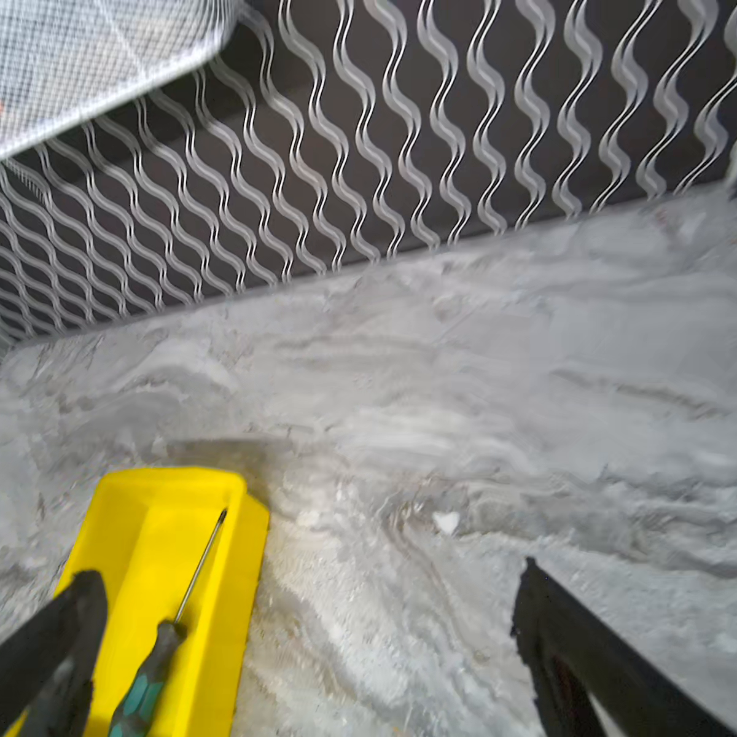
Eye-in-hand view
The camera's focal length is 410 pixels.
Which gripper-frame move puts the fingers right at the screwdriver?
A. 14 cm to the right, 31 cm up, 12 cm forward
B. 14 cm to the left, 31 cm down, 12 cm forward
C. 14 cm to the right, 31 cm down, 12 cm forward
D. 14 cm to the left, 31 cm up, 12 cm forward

B

